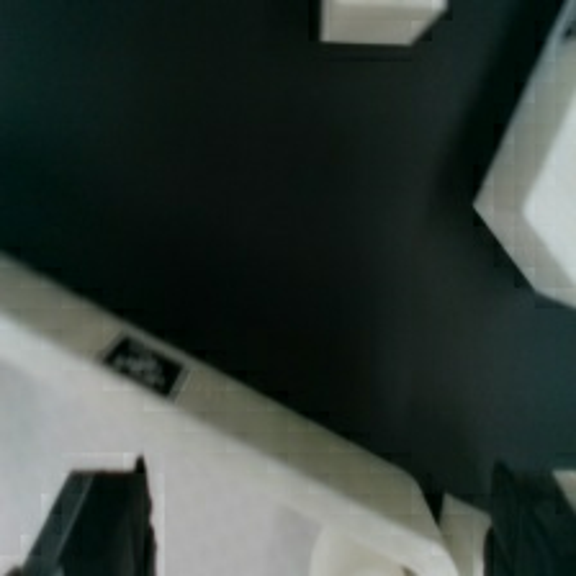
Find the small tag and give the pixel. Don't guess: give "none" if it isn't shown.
(142,369)
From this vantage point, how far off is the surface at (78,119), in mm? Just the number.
140
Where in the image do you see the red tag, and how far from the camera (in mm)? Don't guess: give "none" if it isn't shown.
none
